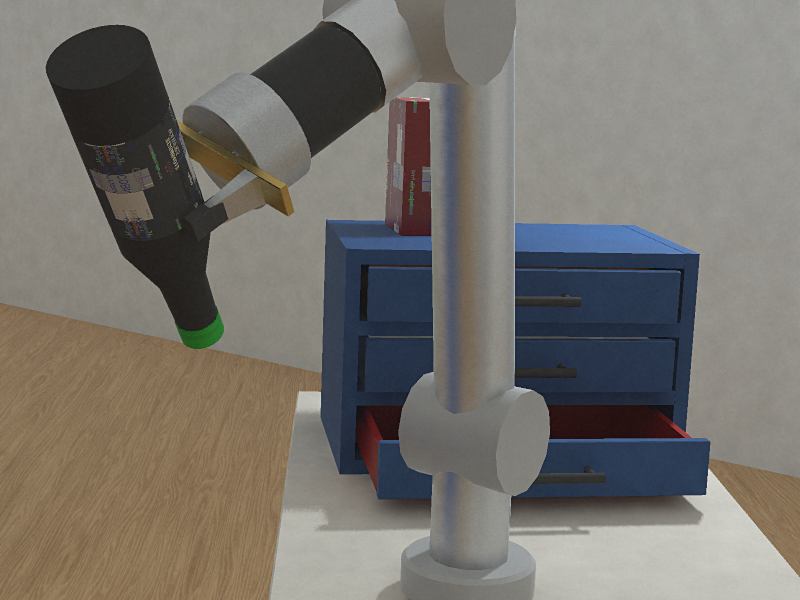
<question>Quick one: is the bottle under 10 cm wide? Reply YES or NO.</question>
<answer>YES.</answer>
<question>What's the depth of the bottle in this frame? [cm] Leave out the unit.</question>
<answer>79.3</answer>
